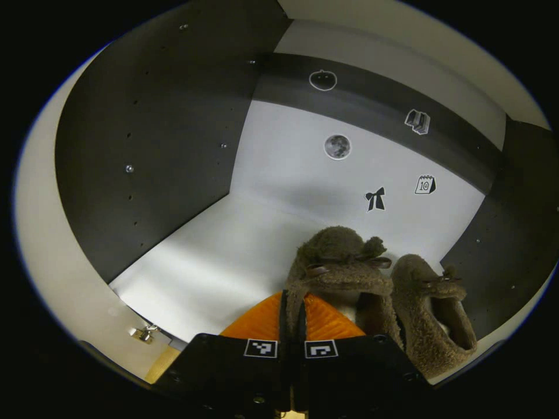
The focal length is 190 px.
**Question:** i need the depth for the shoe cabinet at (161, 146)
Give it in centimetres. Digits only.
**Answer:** 13.7

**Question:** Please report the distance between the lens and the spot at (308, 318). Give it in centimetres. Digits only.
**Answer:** 9.2

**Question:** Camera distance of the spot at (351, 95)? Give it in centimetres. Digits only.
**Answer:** 19.6

